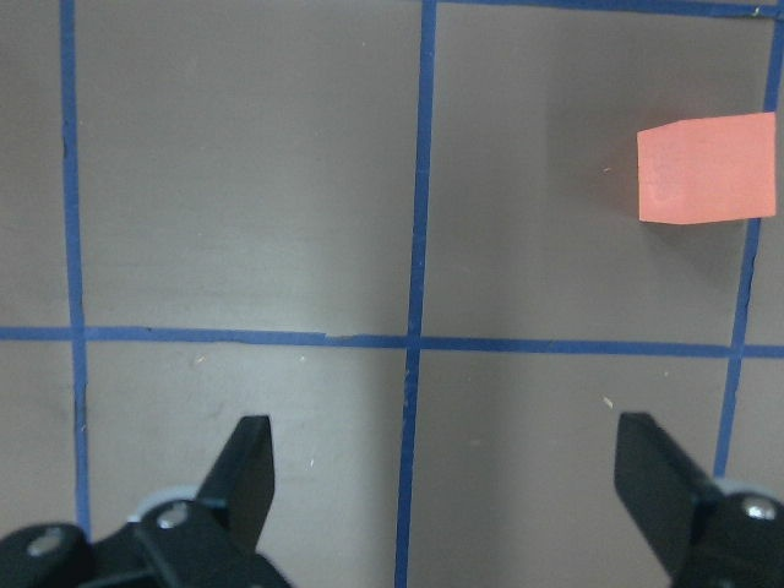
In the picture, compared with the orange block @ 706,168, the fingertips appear lower.
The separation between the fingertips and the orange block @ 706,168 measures 10.9 inches.
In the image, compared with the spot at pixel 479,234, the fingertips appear lower.
